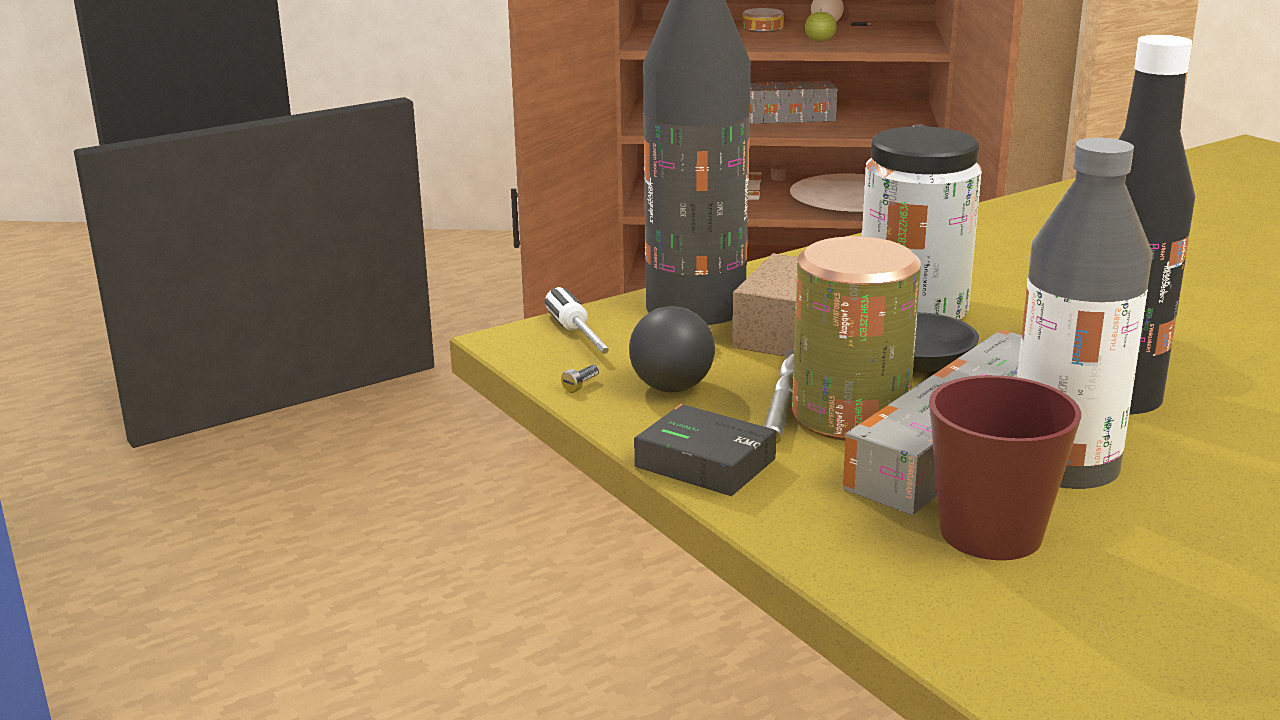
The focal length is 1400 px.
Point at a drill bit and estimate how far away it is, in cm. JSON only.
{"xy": [781, 397], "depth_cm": 89.2}
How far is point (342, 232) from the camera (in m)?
2.801
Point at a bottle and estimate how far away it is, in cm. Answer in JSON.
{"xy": [1089, 306], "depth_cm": 76.1}
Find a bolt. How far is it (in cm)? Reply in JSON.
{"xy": [577, 377], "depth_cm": 92.4}
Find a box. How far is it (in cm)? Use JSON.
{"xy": [705, 449], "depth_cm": 81.2}
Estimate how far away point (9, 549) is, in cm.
178.8
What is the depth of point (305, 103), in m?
3.756
